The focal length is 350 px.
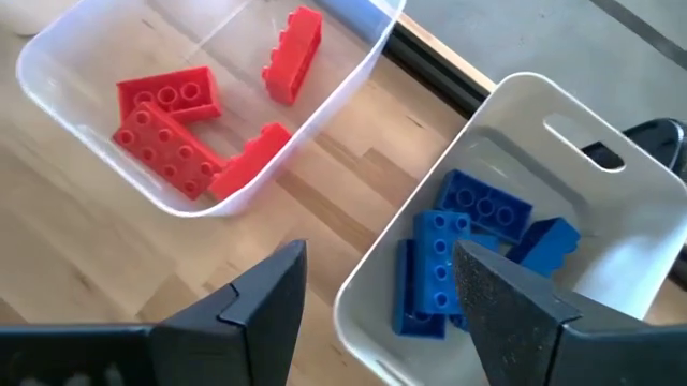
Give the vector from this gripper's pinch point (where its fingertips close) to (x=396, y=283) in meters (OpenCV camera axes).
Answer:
(0.023, 0.047, 0.145)

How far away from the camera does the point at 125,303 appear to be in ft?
0.787

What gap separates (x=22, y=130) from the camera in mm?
255

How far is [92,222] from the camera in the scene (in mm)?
248

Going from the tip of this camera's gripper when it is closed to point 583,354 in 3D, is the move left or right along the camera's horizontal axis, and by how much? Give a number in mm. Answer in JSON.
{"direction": "right", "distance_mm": 26}

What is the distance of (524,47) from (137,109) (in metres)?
1.426

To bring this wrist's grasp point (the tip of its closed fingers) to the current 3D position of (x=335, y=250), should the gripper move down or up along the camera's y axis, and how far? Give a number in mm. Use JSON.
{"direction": "down", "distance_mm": 24}

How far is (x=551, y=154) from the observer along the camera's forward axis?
0.256m

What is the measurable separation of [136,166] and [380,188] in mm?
184

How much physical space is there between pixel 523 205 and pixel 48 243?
34.0cm

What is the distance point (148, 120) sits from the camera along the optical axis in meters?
0.219

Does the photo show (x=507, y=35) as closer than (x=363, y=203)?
No

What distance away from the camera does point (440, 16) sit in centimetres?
129.0

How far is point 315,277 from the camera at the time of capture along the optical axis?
0.257m

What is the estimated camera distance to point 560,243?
239 mm

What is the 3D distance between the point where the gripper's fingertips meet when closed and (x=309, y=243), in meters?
0.158

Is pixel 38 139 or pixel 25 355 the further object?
pixel 38 139

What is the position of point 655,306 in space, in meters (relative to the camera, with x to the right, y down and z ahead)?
(0.245, 0.090, 0.276)

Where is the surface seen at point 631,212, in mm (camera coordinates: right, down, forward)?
(194, 13, 237)

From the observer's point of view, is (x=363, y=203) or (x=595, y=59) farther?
(x=595, y=59)

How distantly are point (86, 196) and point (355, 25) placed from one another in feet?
0.813

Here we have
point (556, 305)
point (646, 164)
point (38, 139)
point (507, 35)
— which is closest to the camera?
point (556, 305)

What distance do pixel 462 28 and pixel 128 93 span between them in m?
1.310

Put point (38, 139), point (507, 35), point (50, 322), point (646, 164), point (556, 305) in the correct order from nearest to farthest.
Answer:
point (556, 305)
point (646, 164)
point (50, 322)
point (38, 139)
point (507, 35)

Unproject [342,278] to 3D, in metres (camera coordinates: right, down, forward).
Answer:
(-0.005, 0.062, 0.258)

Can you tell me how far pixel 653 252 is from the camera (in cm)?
20.8
